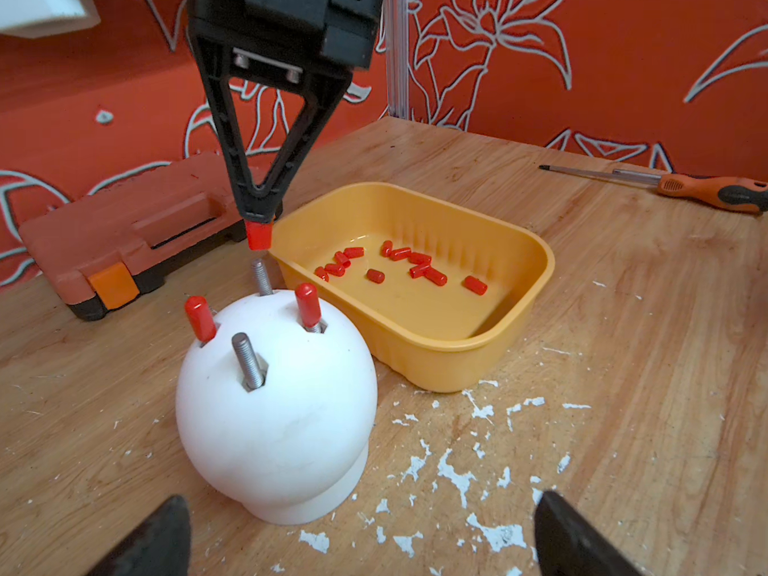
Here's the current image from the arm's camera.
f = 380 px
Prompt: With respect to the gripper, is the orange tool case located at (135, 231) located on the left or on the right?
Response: Left.

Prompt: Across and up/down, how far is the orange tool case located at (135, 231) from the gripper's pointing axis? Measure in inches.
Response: Left 9.6 in, down 1.7 in.

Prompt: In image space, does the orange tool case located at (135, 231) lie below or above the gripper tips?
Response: Above.

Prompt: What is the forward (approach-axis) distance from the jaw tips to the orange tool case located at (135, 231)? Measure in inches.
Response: Approx. 13.5 in.

